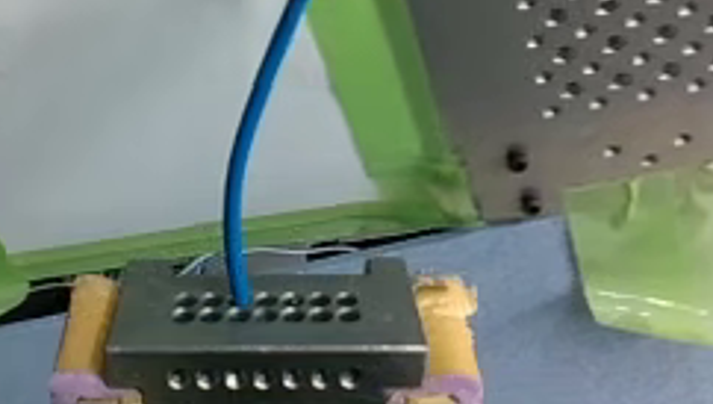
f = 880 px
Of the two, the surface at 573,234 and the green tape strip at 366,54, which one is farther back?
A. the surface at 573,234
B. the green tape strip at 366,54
A
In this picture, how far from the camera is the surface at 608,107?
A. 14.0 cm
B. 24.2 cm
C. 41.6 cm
C
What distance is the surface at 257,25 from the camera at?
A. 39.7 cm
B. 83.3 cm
A
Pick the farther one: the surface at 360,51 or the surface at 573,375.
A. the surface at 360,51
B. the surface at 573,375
B
